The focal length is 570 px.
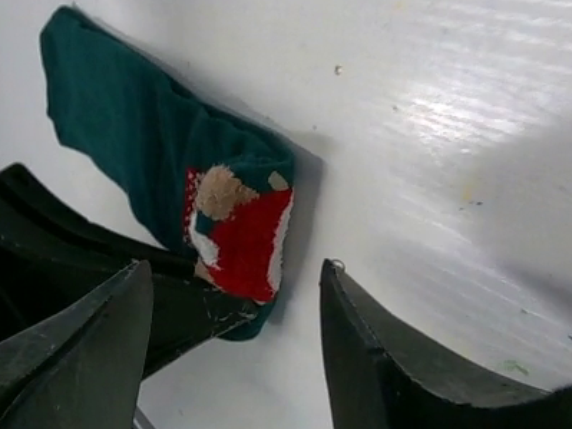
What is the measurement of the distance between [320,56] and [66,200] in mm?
288

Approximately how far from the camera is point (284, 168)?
198mm

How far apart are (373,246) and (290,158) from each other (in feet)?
0.141

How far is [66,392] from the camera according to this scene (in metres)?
0.083

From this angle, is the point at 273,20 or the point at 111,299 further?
the point at 273,20

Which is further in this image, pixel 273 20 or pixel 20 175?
pixel 20 175

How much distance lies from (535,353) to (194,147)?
148 millimetres

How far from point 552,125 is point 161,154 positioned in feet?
0.590

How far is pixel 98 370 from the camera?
0.325 feet

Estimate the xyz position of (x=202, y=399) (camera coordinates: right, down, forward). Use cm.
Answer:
(-4.8, 10.6, 32.1)

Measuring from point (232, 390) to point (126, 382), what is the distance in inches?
7.04

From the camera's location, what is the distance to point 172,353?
0.227 metres

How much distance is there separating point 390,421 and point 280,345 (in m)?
0.180

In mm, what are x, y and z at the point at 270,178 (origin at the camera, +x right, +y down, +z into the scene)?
(-6, -12, 195)

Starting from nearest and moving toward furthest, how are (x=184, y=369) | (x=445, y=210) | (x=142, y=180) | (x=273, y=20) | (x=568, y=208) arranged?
(x=568, y=208) → (x=445, y=210) → (x=273, y=20) → (x=142, y=180) → (x=184, y=369)

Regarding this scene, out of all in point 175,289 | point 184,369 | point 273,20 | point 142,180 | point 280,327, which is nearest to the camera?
point 273,20

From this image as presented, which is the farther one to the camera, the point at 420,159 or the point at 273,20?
the point at 273,20

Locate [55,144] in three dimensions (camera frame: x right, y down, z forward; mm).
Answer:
(-168, -51, 399)

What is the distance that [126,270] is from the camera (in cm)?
13.5

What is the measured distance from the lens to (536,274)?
149 millimetres

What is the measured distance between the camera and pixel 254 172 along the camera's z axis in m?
0.193

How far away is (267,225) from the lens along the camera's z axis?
0.659 ft

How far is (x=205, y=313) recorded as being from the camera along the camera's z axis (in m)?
0.223
